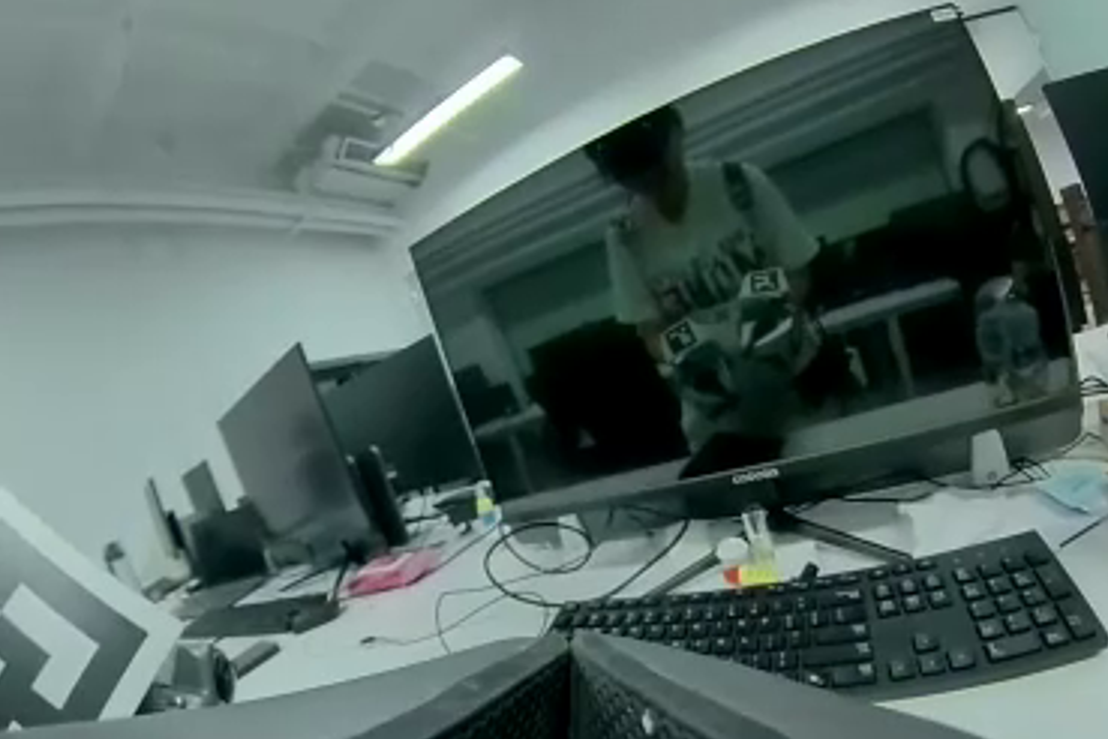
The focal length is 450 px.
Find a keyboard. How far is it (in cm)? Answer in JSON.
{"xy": [974, 605], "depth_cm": 22.8}
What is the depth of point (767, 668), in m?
0.272
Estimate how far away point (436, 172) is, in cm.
338.3
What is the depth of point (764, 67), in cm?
31.2
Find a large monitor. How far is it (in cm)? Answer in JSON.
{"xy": [800, 277], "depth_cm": 34.8}
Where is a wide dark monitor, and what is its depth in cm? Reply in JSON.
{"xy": [400, 407], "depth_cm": 113.6}
